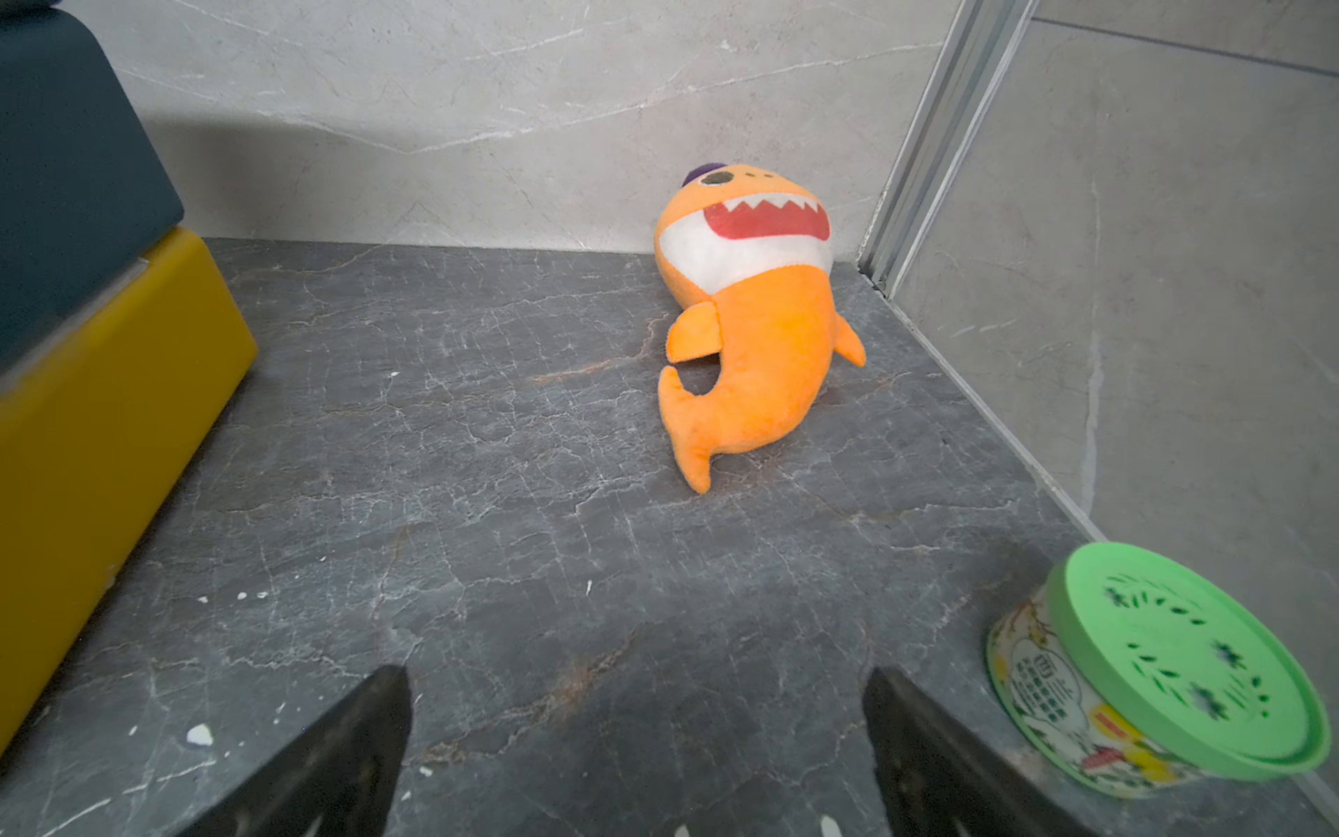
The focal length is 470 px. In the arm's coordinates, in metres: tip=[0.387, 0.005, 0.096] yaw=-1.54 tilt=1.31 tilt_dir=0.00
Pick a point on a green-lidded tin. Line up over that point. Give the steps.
Green-lidded tin: pixel (1141, 675)
Spot straight below the gripper: (635, 801)
Offset right in the image ≈ 0.154 m
Offset up in the image ≈ 0.023 m
Image right, in the arm's axes = (cos(yaw), sin(yaw)) = (cos(-1.54), sin(-1.54)) = (0.031, -1.000)
Image up, in the arm's axes = (-sin(yaw), cos(yaw)) = (1.000, 0.031)
Move = offset right × image right + offset up × image up = 0.154 × (0.031, -1.000) + 0.023 × (1.000, 0.031) = (0.028, -0.153) m
Goal = tip + move = (0.387, 0.005) + (0.028, -0.153) = (0.415, -0.148) m
Length of the move = √(0.028² + (-0.153)²) = 0.156 m
Lined up already (within 0.02 m)? 0.156 ≥ 0.02, so no
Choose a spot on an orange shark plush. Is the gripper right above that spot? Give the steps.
Orange shark plush: pixel (741, 231)
Spot straight below the gripper: (635, 801)
Offset right in the image ≈ 0.051 m
Offset up in the image ≈ 0.243 m
Image right, in the arm's axes = (cos(yaw), sin(yaw)) = (cos(-1.54), sin(-1.54)) = (0.031, -1.000)
Image up, in the arm's axes = (-sin(yaw), cos(yaw)) = (1.000, 0.031)
Move = offset right × image right + offset up × image up = 0.051 × (0.031, -1.000) + 0.243 × (1.000, 0.031) = (0.245, -0.043) m
Goal = tip + move = (0.387, 0.005) + (0.245, -0.043) = (0.632, -0.038) m
Length of the move = √(0.245² + (-0.043)²) = 0.249 m
Lined up (within 0.02 m)? 0.249 ≥ 0.02, so no
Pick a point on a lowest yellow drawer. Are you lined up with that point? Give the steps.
Lowest yellow drawer: pixel (109, 411)
Spot straight below the gripper: (635, 801)
Offset right in the image ≈ -0.208 m
Offset up in the image ≈ 0.097 m
Image right, in the arm's axes = (cos(yaw), sin(yaw)) = (cos(-1.54), sin(-1.54)) = (0.031, -1.000)
Image up, in the arm's axes = (-sin(yaw), cos(yaw)) = (1.000, 0.031)
Move = offset right × image right + offset up × image up = -0.208 × (0.031, -1.000) + 0.097 × (1.000, 0.031) = (0.091, 0.211) m
Goal = tip + move = (0.387, 0.005) + (0.091, 0.211) = (0.478, 0.216) m
Length of the move = √(0.091² + 0.211²) = 0.230 m
Lined up (within 0.02 m)? 0.230 ≥ 0.02, so no
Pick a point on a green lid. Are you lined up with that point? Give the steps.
Green lid: pixel (1183, 660)
Spot straight below the gripper: (635, 801)
Offset right in the image ≈ 0.173 m
Offset up in the image ≈ 0.029 m
Image right, in the arm's axes = (cos(yaw), sin(yaw)) = (cos(-1.54), sin(-1.54)) = (0.031, -1.000)
Image up, in the arm's axes = (-sin(yaw), cos(yaw)) = (1.000, 0.031)
Move = offset right × image right + offset up × image up = 0.173 × (0.031, -1.000) + 0.029 × (1.000, 0.031) = (0.034, -0.172) m
Goal = tip + move = (0.387, 0.005) + (0.034, -0.172) = (0.421, -0.167) m
Length of the move = √(0.034² + (-0.172)²) = 0.175 m
Lined up (within 0.02 m)? 0.175 ≥ 0.02, so no
